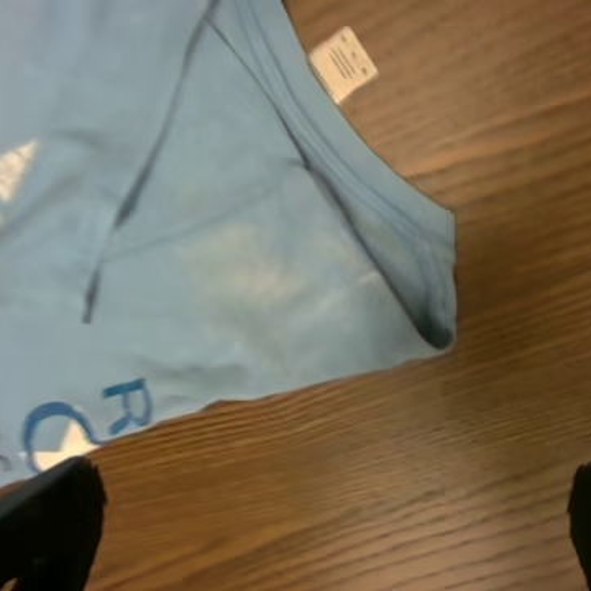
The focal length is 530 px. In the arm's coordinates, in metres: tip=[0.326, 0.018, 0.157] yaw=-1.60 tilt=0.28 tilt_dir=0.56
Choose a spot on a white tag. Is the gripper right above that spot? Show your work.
White tag: at (345, 68)
Going straight down, the gripper lands at: (392, 299)
Error right in the picture ≈ -0.024 m
Error up in the picture ≈ 0.107 m
Picture right, in the arm's axes = (cos(yaw), sin(yaw)) = (cos(-1.60), sin(-1.60)) = (-0.029, -1.000)
Picture up, in the arm's axes = (-sin(yaw), cos(yaw)) = (1.000, -0.029)
Move = error right · picture right + error up · picture up = -0.024 · (-0.029, -1.000) + 0.107 · (1.000, -0.029) = (0.108, 0.021) m
New position = tip + move = (0.326, 0.018) + (0.108, 0.021) = (0.434, 0.039) m
Length of the move = √(0.108² + 0.021²) = 0.110 m
Lined up (within 0.02 m)? 0.110 ≥ 0.02, so no
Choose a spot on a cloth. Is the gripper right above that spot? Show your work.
Cloth: at (127, 245)
Going straight down, the gripper lands at: (392, 299)
Error right in the picture ≈ -0.139 m
Error up in the picture ≈ 0.023 m
Picture right, in the arm's axes = (cos(yaw), sin(yaw)) = (cos(-1.60), sin(-1.60)) = (-0.029, -1.000)
Picture up, in the arm's axes = (-sin(yaw), cos(yaw)) = (1.000, -0.029)
Move = error right · picture right + error up · picture up = -0.139 · (-0.029, -1.000) + 0.023 · (1.000, -0.029) = (0.027, 0.138) m
New position = tip + move = (0.326, 0.018) + (0.027, 0.138) = (0.353, 0.156) m
Length of the move = √(0.027² + 0.138²) = 0.141 m
Lined up (within 0.02 m)? 0.141 ≥ 0.02, so no
